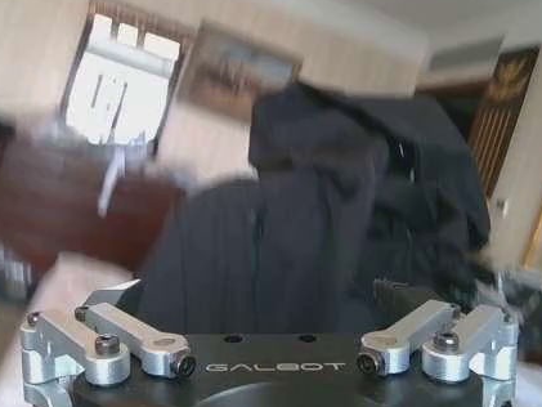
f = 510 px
**Question:** Compared with the spot at pixel column 104, row 246, is the spot at pixel column 23, row 308 farther from the camera?
(a) No (b) Yes
**Answer:** a

**Question:** Check whether the spot at pixel column 408, row 9 lies at a greater depth than the spot at pixel column 509, row 157.
(a) Yes (b) No
**Answer:** a

**Question:** How far does the camera sit from the spot at pixel column 174, row 40?
(a) 3.46 m (b) 16.51 m (c) 5.82 m (d) 9.80 m
**Answer:** a

**Question:** I want to know how far the spot at pixel column 53, row 47 is from the camera.
(a) 2.27 m (b) 3.26 m
**Answer:** b

**Question:** Say the depth of the spot at pixel column 540, row 213.
(a) 1.22 m (b) 2.64 m
**Answer:** b

**Question:** What's the straight distance from the spot at pixel column 509, row 157 over to the spot at pixel column 53, row 47?
(a) 1.55 m (b) 5.51 m (c) 2.92 m (d) 10.39 m
**Answer:** c

